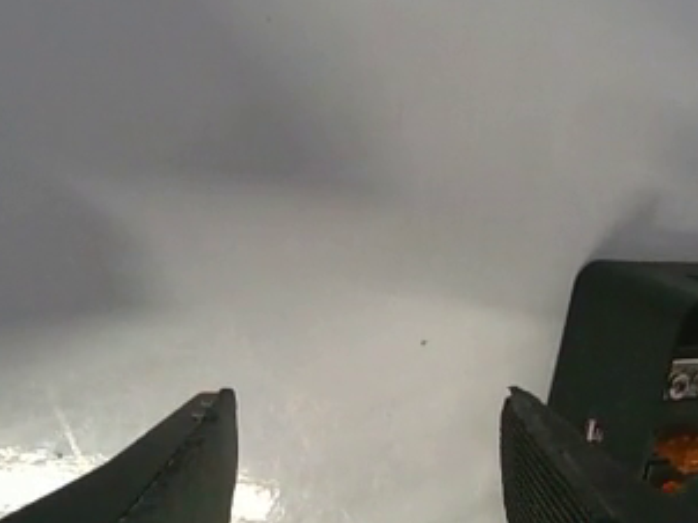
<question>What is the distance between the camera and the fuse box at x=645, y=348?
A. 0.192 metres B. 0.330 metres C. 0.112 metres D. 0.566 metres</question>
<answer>A. 0.192 metres</answer>
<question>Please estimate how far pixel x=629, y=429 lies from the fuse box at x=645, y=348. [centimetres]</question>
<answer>1.8 centimetres</answer>
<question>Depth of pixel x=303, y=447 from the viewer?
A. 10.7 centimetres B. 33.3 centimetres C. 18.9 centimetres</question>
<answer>C. 18.9 centimetres</answer>
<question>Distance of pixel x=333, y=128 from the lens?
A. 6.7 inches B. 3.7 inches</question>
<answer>A. 6.7 inches</answer>
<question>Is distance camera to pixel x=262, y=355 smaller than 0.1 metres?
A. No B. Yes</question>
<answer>A. No</answer>
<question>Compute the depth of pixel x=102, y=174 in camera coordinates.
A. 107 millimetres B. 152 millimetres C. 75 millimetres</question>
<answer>B. 152 millimetres</answer>
